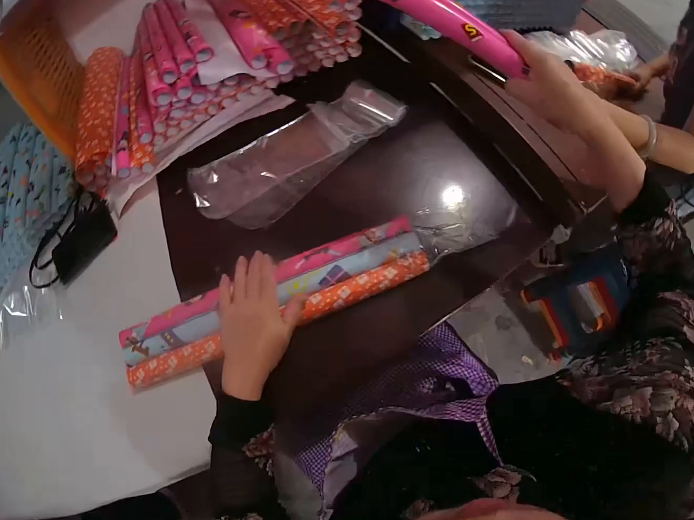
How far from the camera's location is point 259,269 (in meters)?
0.410

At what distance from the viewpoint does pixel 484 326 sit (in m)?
1.165

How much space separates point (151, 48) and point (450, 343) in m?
0.820

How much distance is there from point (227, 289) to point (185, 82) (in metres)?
0.335

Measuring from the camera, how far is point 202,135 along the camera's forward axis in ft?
1.729

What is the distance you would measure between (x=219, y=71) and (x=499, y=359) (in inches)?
50.27

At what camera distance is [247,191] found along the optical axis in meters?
0.490

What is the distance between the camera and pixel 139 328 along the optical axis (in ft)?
1.281

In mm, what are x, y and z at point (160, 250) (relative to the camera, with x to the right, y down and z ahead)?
(-353, -18, 534)

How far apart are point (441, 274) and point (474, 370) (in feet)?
0.614

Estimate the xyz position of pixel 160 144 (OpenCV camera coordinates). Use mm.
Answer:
(-358, -216, 508)

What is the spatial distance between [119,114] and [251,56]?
0.342 meters

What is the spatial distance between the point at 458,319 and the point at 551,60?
1106 millimetres

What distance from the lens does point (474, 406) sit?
282mm

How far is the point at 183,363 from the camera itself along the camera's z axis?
381 millimetres

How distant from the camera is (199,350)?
0.383m

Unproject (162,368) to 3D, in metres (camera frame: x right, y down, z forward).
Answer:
(-0.259, 0.149, 0.378)

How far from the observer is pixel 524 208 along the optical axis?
510mm
